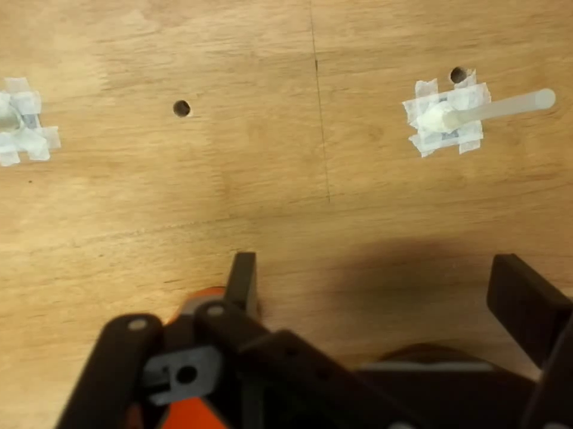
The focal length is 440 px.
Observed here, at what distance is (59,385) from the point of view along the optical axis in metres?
0.317

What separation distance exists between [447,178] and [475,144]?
25 mm

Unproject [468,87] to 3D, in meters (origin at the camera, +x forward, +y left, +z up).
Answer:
(0.250, -0.104, 0.072)

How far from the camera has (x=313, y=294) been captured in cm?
29.4

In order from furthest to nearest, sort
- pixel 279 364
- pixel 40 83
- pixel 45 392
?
pixel 45 392 → pixel 40 83 → pixel 279 364

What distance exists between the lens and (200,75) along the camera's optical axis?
0.824 feet

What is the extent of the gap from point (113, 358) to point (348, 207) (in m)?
0.198

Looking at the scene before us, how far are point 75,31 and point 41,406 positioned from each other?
264mm

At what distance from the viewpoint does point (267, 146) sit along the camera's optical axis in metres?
0.263

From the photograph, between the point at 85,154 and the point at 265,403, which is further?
the point at 85,154

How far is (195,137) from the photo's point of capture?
262 mm

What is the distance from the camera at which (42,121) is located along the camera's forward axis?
0.260m

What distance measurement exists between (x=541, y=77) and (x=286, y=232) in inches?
6.84

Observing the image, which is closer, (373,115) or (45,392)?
(373,115)

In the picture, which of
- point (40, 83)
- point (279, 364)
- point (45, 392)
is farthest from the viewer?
point (45, 392)

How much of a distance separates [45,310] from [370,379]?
0.278 meters

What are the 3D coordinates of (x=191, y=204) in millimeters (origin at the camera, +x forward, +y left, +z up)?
(275, 60, 6)

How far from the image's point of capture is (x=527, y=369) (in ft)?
1.010

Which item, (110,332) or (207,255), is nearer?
(110,332)

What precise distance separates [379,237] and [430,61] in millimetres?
109

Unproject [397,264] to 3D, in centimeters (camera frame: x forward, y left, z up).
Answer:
(28.6, -7.3, -3.3)

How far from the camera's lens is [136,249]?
28.5 centimetres

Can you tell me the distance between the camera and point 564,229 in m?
0.277
